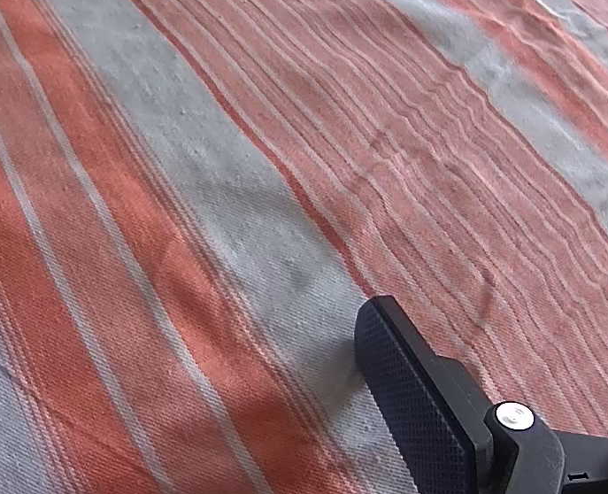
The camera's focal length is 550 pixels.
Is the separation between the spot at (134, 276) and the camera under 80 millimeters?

nope

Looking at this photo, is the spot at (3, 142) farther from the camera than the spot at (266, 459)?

yep

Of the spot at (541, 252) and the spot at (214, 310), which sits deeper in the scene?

The farther one is the spot at (541, 252).

